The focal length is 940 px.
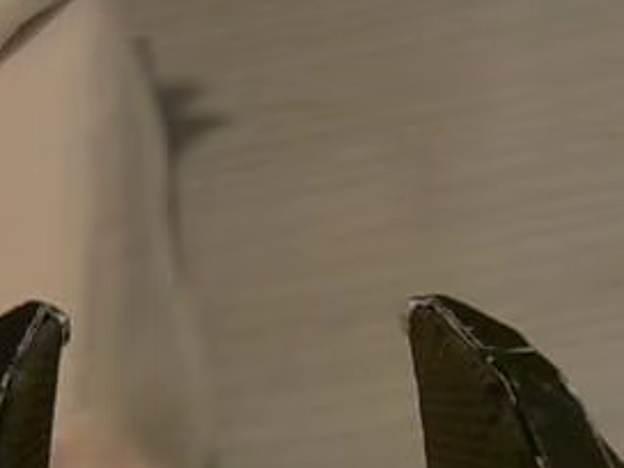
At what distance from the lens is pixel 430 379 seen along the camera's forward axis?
11.0 centimetres

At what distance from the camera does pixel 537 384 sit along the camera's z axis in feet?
0.30

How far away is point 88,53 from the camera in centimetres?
87.1

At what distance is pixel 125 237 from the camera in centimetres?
75.6

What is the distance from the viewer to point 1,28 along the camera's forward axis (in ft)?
2.78
